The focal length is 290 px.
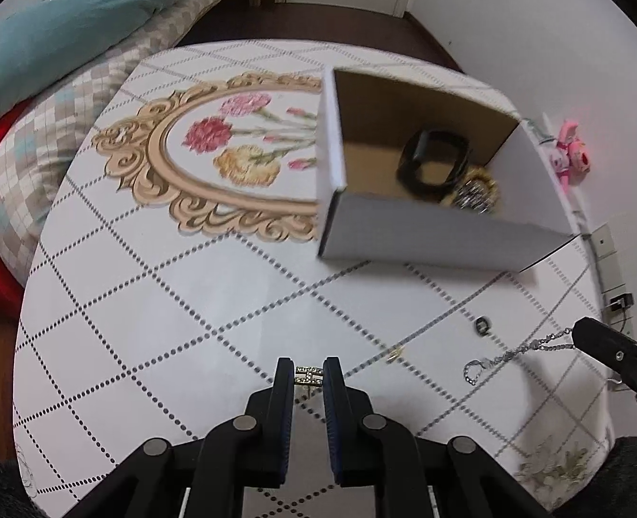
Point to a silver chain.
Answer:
(512,354)

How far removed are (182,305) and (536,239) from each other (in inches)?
9.23

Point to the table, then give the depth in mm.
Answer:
[190,299], 169 mm

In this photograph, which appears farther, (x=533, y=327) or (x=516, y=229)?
(x=533, y=327)

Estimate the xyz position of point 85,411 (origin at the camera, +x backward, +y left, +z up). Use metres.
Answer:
(-0.127, 0.153, -0.095)

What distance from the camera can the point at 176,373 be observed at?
149 mm

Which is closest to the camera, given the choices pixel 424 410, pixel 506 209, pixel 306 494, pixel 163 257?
pixel 306 494

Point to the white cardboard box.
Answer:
(428, 238)

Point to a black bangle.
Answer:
[435, 163]

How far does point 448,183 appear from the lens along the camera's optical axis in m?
0.21

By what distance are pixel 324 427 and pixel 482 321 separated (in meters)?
0.13

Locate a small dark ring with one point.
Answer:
[483,326]

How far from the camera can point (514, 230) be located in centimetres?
14.7

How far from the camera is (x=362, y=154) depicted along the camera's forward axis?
0.23 m

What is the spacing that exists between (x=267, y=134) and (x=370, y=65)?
198mm

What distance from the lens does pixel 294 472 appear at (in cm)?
13.4

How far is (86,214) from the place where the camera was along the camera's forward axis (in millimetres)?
185

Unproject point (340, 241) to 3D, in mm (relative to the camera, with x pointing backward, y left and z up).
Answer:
(-170, -13, 10)

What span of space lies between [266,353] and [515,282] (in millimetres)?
205

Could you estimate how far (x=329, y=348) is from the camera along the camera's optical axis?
16.8 centimetres

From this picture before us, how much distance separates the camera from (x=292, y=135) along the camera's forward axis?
23.7 cm

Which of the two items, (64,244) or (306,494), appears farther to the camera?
(64,244)

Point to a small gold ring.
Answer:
[308, 375]
